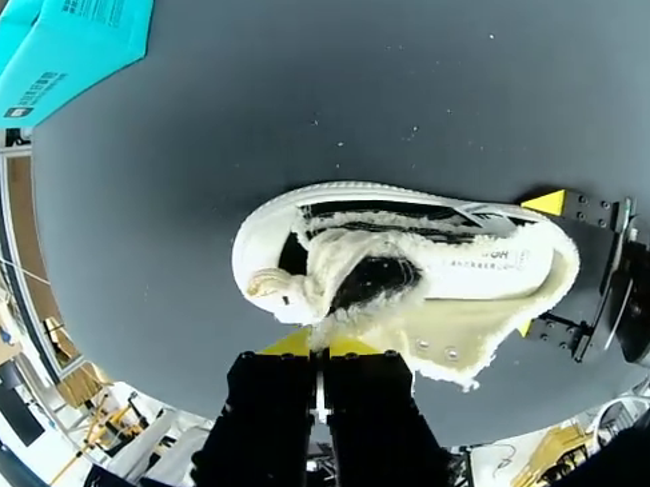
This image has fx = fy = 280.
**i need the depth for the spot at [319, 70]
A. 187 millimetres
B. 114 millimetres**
A

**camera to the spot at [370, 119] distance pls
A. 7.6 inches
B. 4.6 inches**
A

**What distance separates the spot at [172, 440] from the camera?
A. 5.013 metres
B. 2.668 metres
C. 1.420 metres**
C

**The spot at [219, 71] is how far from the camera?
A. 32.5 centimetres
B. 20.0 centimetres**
B

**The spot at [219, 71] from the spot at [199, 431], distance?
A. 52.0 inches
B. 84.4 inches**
B

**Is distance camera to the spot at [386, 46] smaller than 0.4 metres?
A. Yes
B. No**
A

